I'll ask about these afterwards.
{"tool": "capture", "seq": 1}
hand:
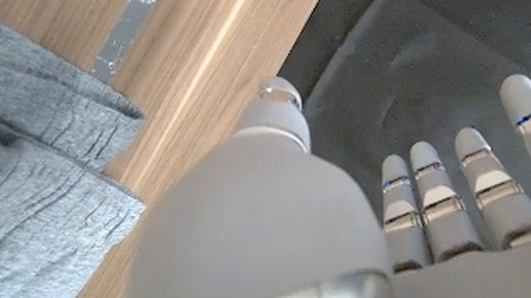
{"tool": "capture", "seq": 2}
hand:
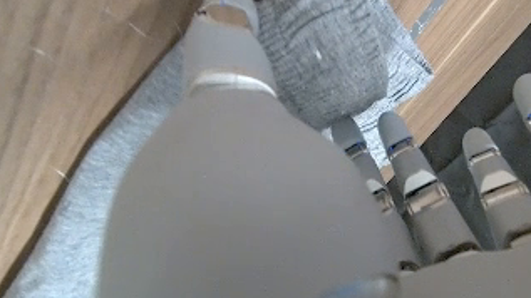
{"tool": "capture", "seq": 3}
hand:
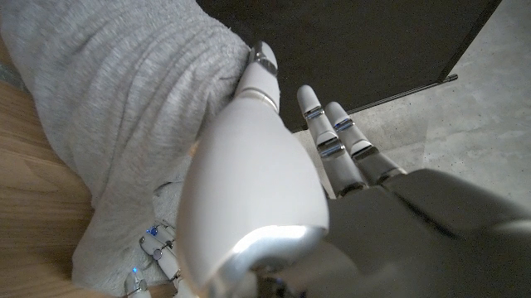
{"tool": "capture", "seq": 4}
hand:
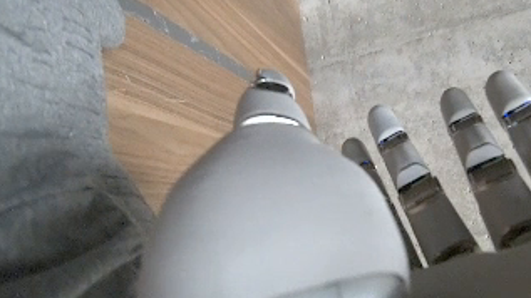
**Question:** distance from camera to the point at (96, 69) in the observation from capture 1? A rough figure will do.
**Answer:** I'd say 24 centimetres.

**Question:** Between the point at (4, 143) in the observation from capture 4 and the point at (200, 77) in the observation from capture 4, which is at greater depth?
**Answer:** My answer is the point at (200, 77) in the observation from capture 4.

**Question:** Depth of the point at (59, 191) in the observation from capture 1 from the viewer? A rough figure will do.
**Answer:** 22 centimetres from the camera.

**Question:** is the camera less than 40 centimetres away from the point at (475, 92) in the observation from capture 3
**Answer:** no

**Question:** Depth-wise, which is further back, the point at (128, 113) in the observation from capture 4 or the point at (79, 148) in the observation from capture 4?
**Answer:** The point at (128, 113) in the observation from capture 4 is the farther one.

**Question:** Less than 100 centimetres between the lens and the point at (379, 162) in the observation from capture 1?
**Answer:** yes

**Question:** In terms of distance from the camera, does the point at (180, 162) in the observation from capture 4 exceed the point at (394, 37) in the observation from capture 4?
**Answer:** no

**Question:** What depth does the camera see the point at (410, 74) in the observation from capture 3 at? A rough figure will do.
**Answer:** Its depth is about 66 centimetres.

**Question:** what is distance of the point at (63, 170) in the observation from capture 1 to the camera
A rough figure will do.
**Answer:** Close to 22 centimetres.

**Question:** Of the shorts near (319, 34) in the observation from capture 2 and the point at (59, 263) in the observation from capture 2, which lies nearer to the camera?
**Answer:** That would be the shorts near (319, 34) in the observation from capture 2.

